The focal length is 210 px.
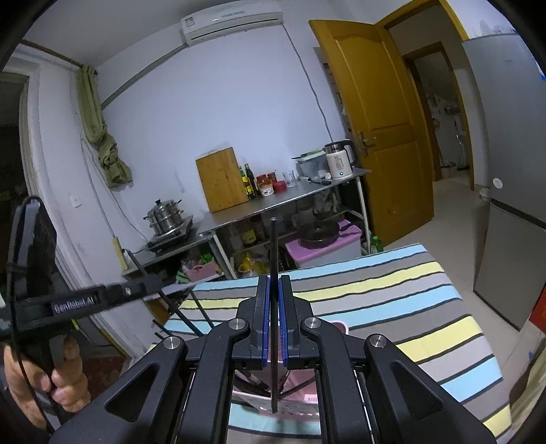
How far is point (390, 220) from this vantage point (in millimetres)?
1550

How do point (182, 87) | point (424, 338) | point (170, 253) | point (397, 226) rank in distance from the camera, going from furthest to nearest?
1. point (397, 226)
2. point (182, 87)
3. point (170, 253)
4. point (424, 338)

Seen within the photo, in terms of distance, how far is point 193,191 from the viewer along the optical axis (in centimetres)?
156.6

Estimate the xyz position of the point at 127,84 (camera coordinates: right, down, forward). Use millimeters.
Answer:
(-1225, -1228, 1143)

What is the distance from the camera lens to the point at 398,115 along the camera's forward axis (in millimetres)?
1278

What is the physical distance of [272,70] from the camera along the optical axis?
1.347m

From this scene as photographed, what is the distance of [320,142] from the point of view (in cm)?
160.3

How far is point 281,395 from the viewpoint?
169 millimetres

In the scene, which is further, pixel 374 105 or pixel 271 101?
pixel 271 101

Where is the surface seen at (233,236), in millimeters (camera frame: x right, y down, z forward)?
(-287, 54, 1551)

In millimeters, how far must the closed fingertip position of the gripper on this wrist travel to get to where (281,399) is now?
159

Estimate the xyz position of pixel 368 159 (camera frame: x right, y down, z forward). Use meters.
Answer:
(0.697, -0.505, 1.347)

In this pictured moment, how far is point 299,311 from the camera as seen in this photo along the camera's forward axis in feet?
0.283

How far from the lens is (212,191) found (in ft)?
5.093

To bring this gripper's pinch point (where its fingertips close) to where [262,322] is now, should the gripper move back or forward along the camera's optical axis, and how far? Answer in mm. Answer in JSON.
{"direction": "back", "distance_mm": 49}

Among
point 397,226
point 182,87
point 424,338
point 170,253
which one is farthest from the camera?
point 397,226

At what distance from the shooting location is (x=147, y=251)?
4.394ft

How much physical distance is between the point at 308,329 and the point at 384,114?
1.726 metres

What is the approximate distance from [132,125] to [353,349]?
6.314 feet

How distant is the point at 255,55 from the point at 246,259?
5.608ft

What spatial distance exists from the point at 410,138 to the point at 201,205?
1.824 metres

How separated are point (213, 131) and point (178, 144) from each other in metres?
0.292

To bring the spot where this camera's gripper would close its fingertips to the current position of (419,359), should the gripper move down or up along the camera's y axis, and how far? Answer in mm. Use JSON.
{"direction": "down", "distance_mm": 167}

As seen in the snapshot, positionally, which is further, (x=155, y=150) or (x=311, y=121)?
(x=311, y=121)

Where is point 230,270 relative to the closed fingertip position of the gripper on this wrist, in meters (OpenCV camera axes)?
(-0.270, 0.232, 1.199)

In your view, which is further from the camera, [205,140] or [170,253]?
[205,140]

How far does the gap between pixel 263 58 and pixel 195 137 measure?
87.0 cm
